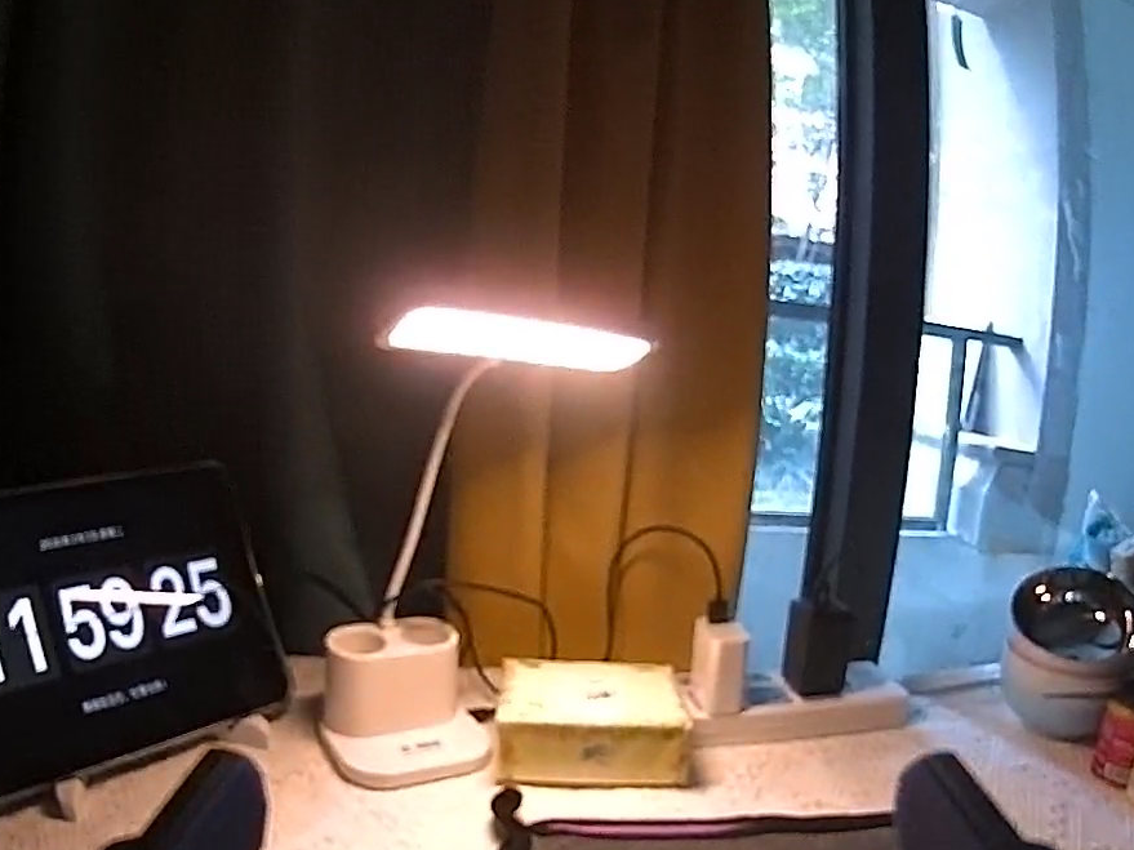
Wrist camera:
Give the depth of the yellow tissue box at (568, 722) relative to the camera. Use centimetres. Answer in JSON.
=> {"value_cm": 47.7}
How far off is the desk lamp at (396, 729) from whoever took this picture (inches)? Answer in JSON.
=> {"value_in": 20.1}
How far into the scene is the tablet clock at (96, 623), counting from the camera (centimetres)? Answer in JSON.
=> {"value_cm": 43.4}
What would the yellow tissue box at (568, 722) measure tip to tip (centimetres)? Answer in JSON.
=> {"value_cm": 12.2}
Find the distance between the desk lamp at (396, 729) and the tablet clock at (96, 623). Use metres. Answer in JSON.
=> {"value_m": 0.212}
